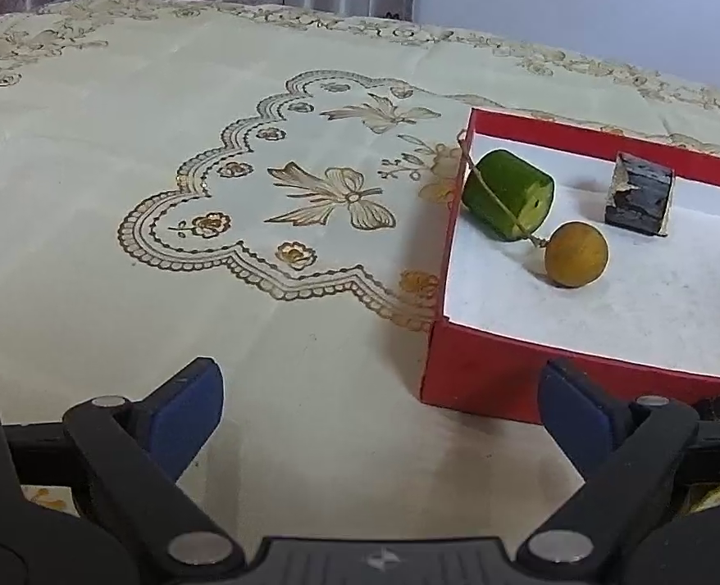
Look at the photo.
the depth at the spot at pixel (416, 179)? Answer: Depth: 31.8 centimeters.
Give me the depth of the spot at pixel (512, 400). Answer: Roughly 18.0 centimeters from the viewpoint.
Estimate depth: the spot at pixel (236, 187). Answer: Looks like 29.5 centimeters.
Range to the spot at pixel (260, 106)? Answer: Around 38.5 centimeters.
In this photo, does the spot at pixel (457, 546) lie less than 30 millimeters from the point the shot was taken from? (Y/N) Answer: N
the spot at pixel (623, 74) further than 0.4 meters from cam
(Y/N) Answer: Y
